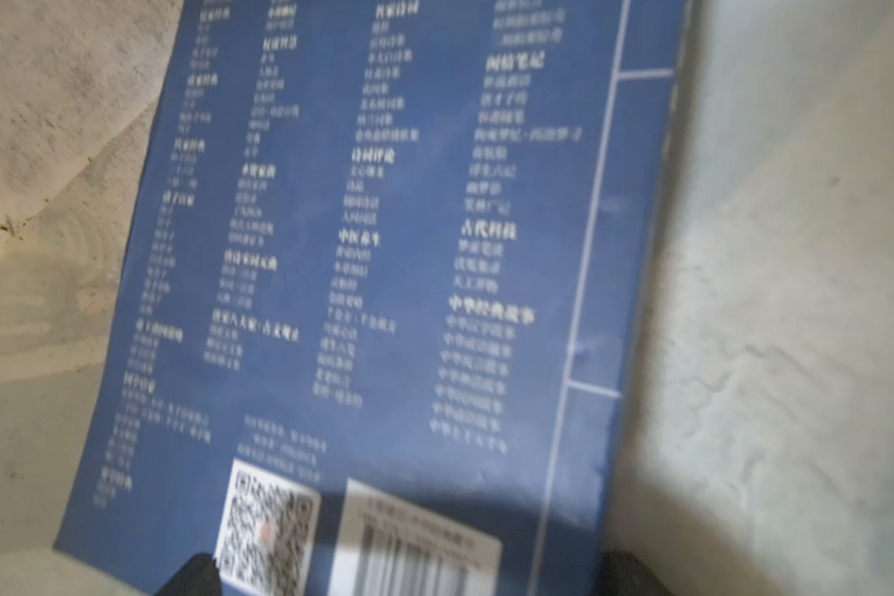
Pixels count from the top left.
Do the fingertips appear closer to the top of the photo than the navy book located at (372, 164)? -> No.
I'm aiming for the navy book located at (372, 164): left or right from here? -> Left.
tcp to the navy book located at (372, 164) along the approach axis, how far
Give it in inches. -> Approximately 2 inches.
